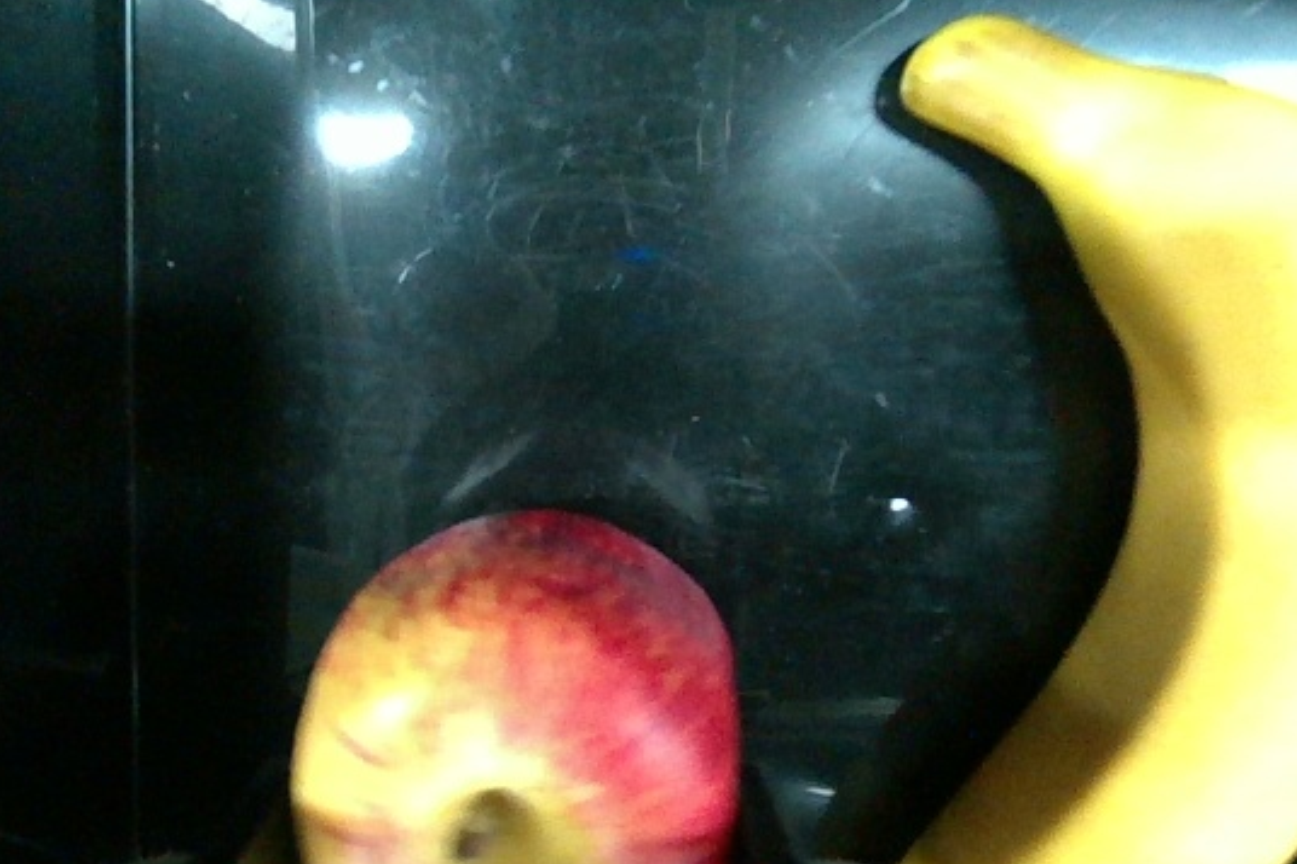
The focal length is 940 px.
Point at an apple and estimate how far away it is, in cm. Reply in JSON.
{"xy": [514, 756], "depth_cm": 12.0}
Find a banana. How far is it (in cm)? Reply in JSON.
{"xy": [1165, 775], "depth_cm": 14.1}
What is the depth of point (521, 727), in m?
0.12
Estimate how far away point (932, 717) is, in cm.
18.2
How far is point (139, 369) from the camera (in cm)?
18.3
